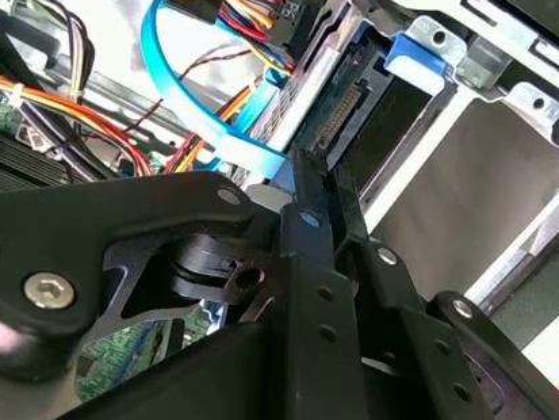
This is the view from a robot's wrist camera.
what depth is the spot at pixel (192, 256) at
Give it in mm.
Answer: 110 millimeters
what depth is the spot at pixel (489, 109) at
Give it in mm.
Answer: 260 millimeters
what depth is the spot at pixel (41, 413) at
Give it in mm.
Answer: 66 millimeters
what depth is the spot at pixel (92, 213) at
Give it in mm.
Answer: 88 millimeters
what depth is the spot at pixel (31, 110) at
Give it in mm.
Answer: 230 millimeters
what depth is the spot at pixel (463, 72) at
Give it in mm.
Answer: 151 millimeters
